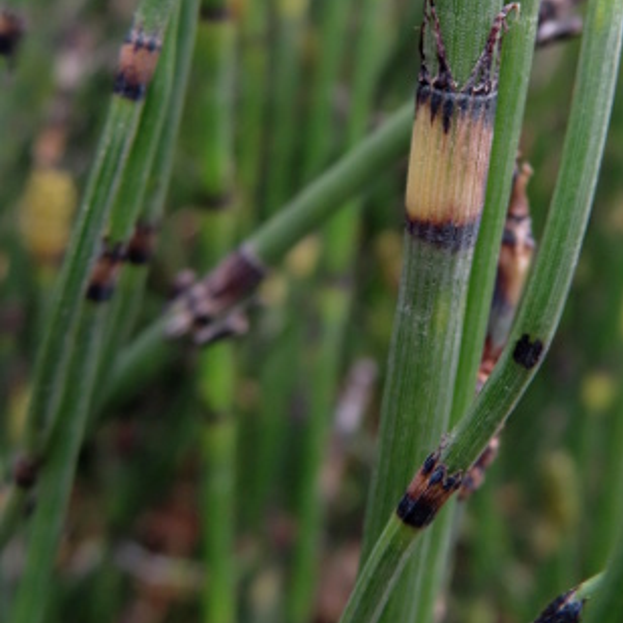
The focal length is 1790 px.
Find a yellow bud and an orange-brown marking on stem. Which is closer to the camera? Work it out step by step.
Yellow bud: pixel (47, 215), depth ~ 26.0 cm
Orange-brown marking on stem: pixel (452, 140), depth ~ 14.9 cm
Compare the depths: 14.9 < 26.0
Closer to the camera: orange-brown marking on stem
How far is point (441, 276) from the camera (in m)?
0.152
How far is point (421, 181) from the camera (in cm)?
15.1
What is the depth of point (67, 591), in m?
0.352
